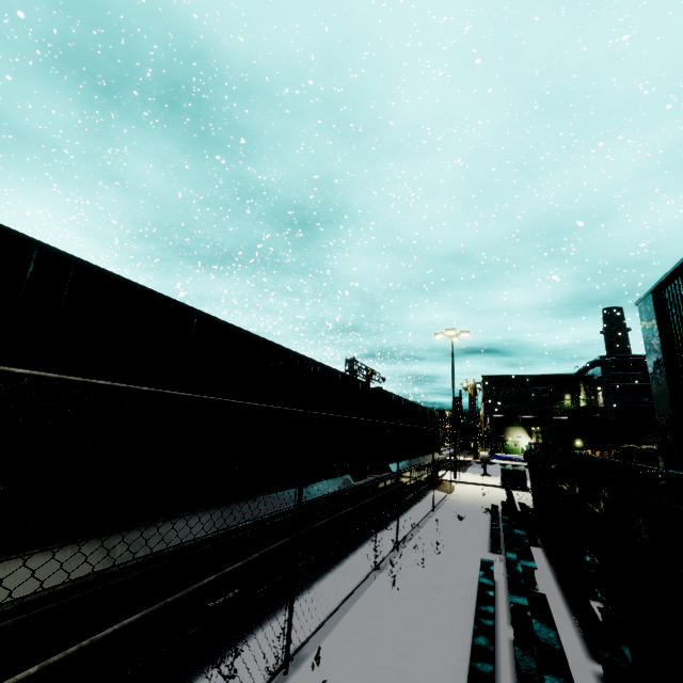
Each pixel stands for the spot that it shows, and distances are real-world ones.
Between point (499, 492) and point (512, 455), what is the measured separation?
50.2 metres

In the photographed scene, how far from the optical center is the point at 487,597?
5.57m

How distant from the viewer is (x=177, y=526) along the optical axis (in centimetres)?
372

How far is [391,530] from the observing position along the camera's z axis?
988cm

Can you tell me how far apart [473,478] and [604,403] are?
36.6 m

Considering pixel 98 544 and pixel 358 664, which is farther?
pixel 358 664

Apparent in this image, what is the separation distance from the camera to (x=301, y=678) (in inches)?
159

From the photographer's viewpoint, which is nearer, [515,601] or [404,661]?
[404,661]

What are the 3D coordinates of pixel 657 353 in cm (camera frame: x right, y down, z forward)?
(762, 30, 823)

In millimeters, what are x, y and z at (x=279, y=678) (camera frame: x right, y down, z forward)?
(-738, 3978, 4035)

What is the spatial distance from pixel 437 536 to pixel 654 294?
8.60 metres

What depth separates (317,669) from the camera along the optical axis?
13.8ft

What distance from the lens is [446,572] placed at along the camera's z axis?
744 cm

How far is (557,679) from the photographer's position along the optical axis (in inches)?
128

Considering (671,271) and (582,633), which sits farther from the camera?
(671,271)

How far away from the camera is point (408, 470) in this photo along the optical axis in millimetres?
12852

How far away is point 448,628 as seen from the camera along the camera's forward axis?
5301mm

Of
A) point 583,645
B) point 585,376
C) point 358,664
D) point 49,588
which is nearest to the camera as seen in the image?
point 49,588

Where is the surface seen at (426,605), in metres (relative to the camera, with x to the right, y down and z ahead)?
(1.48, 4.60, 5.95)

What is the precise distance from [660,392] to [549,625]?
6895mm

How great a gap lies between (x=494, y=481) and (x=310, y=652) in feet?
68.6

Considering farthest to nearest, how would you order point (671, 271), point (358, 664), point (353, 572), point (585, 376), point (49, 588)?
point (585, 376)
point (671, 271)
point (353, 572)
point (358, 664)
point (49, 588)

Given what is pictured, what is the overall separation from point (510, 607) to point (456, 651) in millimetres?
1916
